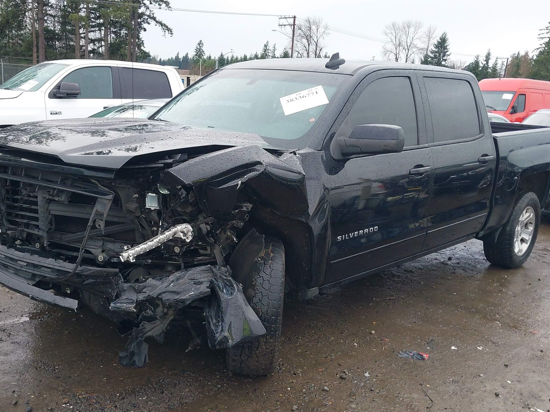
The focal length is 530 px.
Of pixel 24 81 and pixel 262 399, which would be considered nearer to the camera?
pixel 262 399

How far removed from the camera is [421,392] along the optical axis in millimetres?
3281

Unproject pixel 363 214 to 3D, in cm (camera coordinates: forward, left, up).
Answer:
(363, -60, -6)

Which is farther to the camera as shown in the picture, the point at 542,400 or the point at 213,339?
the point at 542,400

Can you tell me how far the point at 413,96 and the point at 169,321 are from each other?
2629 mm

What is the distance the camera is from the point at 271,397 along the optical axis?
10.1 feet

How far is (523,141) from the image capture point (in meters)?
5.40

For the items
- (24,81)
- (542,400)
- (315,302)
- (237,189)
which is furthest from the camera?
(24,81)

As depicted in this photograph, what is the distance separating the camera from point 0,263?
2.90m

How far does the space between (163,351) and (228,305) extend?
3.34 ft

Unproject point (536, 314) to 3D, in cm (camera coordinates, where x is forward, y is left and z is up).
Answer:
(474, -229, -96)

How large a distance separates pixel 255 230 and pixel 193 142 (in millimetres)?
634

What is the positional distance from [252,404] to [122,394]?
0.74 metres

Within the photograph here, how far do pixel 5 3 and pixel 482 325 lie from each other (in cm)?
4159

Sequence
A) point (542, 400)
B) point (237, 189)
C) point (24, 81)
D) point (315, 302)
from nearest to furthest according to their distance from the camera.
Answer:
point (237, 189), point (542, 400), point (315, 302), point (24, 81)

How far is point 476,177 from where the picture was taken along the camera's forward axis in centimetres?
470

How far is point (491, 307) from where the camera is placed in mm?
4825

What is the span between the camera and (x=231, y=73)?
4535 millimetres

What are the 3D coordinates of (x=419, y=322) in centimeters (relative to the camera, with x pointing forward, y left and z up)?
(435, -118, -95)

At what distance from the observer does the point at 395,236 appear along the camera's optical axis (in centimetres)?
398

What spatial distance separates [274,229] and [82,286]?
1128mm

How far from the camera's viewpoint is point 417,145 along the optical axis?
162 inches

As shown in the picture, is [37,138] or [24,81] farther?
[24,81]
